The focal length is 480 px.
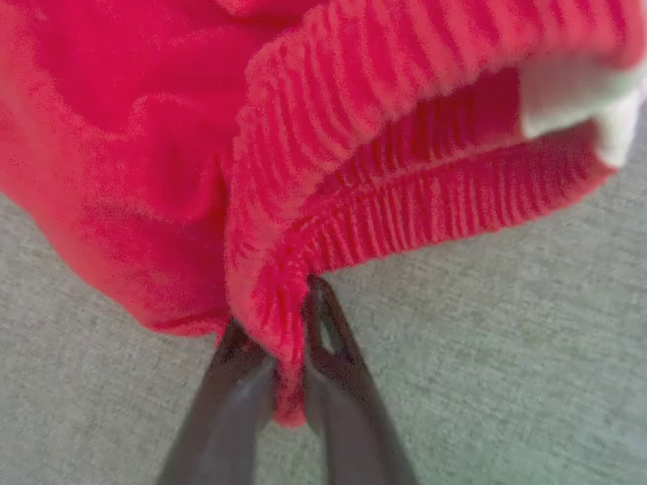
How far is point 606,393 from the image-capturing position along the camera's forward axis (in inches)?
3.72

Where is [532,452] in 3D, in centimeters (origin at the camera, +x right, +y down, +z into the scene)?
(3.9, 3.9, 9.5)

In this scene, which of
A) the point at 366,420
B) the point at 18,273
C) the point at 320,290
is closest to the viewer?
the point at 366,420

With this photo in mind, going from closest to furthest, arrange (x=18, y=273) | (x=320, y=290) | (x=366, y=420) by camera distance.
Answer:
(x=366, y=420) < (x=320, y=290) < (x=18, y=273)

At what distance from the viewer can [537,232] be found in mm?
98

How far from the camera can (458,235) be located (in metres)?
0.092

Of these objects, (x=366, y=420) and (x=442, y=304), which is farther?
(x=442, y=304)

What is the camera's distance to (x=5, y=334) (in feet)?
0.364

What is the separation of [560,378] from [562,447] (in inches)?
0.50

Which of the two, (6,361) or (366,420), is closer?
(366,420)

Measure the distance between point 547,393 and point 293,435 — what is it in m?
0.050

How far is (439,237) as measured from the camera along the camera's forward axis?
0.303 ft

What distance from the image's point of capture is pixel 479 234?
0.100 meters

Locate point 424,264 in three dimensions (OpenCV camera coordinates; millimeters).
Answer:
(20, 4, 100)

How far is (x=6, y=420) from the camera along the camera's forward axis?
11.0cm

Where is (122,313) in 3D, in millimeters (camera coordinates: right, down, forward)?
(-46, 16, 107)

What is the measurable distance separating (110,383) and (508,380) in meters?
0.084

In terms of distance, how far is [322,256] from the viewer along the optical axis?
0.093m

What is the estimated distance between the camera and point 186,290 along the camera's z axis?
0.097m

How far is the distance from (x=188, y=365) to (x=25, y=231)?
0.053m

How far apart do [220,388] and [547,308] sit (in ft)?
0.207

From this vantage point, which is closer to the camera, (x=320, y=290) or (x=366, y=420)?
(x=366, y=420)

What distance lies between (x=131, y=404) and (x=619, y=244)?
0.344 ft
